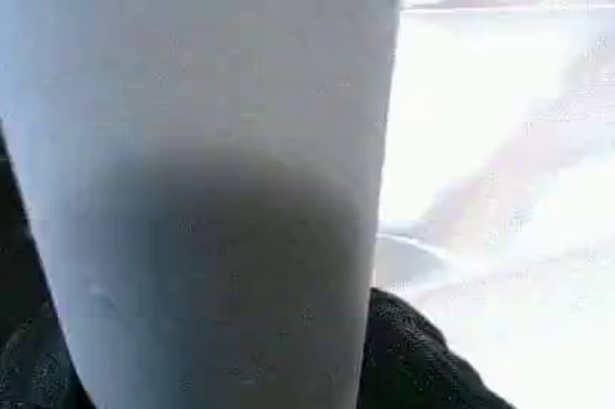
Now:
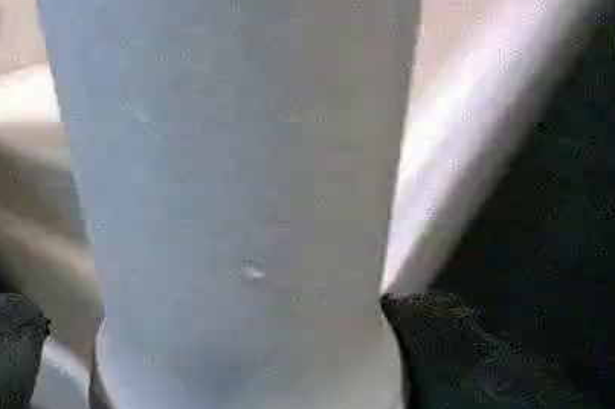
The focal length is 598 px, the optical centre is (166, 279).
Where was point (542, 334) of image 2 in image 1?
out of view
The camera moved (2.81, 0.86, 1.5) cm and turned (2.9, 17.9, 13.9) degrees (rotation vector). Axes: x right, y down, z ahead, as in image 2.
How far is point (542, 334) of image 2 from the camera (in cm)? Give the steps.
Same point in image 1: out of view, so can't triangulate
Depth ≈ 15.8 cm
